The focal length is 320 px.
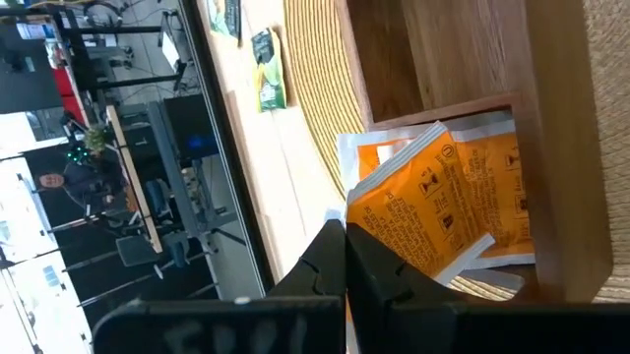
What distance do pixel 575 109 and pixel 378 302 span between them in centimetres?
10.7

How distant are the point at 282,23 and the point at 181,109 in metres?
2.505

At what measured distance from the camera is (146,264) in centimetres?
387.5

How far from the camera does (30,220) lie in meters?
3.230

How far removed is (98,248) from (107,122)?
5.711 ft

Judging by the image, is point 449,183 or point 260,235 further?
point 260,235

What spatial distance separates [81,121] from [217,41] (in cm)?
314.1

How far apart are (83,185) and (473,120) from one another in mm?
3647

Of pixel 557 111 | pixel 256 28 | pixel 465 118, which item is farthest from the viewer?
pixel 256 28

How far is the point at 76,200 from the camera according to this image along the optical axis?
10.158ft

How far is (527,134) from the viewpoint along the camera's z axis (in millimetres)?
103

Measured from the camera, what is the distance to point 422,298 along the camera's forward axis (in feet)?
0.195

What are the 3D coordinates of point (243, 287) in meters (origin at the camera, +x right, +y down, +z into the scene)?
(-0.895, 1.299, 3.837)

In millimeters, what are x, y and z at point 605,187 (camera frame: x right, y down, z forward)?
(118, 3, 129)

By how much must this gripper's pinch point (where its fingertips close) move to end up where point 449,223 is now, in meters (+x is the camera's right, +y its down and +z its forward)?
(0.040, -0.002, 0.012)

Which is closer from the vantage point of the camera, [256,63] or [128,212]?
[256,63]

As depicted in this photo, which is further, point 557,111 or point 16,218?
point 16,218

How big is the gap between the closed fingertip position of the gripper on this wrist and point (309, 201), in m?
0.225

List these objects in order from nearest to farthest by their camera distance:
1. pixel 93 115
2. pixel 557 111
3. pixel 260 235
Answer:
pixel 557 111
pixel 260 235
pixel 93 115

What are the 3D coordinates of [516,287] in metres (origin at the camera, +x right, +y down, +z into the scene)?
(0.079, 0.043, 0.125)

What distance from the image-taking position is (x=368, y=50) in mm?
155

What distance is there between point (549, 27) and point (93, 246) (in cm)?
440.5

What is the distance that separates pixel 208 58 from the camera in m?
0.435

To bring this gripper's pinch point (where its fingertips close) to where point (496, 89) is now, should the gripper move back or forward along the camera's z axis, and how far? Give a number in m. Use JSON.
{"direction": "forward", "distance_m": 0.035}

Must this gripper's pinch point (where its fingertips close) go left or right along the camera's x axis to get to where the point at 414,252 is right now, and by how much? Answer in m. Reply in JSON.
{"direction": "right", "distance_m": 0.025}

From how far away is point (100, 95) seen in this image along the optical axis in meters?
2.951

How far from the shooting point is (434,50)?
162 millimetres
